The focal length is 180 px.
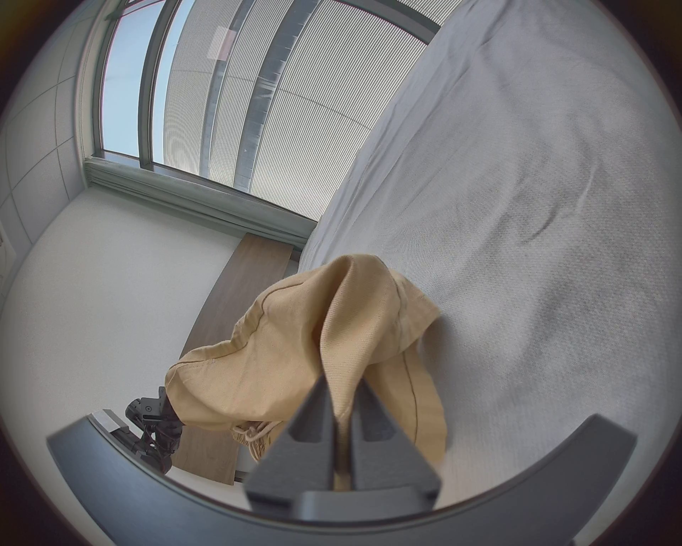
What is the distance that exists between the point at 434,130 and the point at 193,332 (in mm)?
1212

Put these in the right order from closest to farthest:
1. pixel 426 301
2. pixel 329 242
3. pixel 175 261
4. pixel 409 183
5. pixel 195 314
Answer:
pixel 426 301
pixel 409 183
pixel 329 242
pixel 195 314
pixel 175 261

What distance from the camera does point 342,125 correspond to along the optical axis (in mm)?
881

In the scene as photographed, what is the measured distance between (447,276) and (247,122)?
1.349 meters

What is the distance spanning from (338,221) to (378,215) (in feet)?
1.031

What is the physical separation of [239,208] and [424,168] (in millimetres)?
1265

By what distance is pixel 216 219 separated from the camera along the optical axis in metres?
1.195

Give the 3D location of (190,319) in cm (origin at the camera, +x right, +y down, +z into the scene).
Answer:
(-85.0, 26.0, 85.3)

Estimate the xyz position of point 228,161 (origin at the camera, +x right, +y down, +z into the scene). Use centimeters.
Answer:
(-77.9, -78.4, 104.7)

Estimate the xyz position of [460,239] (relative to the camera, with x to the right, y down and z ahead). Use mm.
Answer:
(104, -30, 141)

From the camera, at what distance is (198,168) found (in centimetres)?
106.5

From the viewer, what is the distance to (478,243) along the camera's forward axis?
0.123m

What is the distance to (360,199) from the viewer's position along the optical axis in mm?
472

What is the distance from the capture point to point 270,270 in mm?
1213

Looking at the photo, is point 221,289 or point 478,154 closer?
point 478,154

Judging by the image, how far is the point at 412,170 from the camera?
255mm

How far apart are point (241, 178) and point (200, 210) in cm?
39.5

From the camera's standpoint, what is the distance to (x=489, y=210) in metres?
0.117

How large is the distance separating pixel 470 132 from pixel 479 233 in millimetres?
137

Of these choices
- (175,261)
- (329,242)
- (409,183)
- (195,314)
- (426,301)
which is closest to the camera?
(426,301)

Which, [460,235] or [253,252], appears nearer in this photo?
[460,235]

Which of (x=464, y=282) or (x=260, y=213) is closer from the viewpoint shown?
(x=464, y=282)

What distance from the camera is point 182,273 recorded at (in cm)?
97.7
